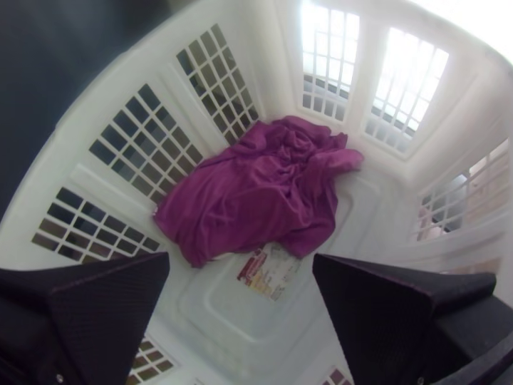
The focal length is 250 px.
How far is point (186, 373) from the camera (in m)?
0.234
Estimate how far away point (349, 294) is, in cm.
7.7
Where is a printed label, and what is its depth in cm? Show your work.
Pixel: (271, 273)
Edges: (255, 291), (282, 249)
Size in the image = sqrt((282 - 255)^2 + (291 - 249)^2) = 50 px
Actual size: about 6.6 cm
Depth = focal length * actual size / size in the image = 250 * 6.6 / 50 = 33.0 cm
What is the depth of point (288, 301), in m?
0.292
